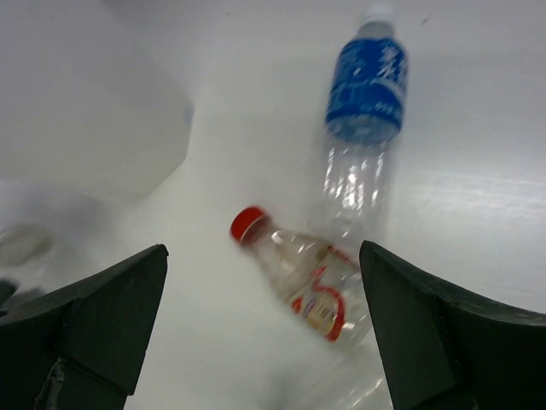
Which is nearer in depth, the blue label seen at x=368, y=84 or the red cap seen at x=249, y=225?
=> The blue label
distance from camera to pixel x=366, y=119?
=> 10.3 in
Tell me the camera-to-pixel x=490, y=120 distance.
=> 11.0 in
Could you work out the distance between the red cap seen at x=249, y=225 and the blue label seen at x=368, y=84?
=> 6.0 in
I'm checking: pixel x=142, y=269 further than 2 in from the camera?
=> Yes
